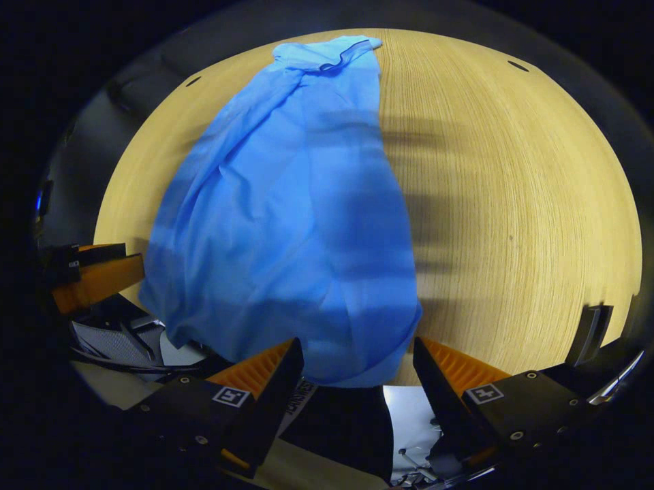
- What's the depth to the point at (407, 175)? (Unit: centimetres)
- 16.5 centimetres from the camera.
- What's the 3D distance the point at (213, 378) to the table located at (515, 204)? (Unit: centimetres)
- That's roughly 26.2 centimetres.
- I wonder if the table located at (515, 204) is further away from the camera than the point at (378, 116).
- No.
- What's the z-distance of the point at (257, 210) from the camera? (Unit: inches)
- Roughly 7.2 inches.
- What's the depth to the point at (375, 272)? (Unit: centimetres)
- Its depth is about 14.6 centimetres.
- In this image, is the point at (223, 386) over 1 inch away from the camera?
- Yes.
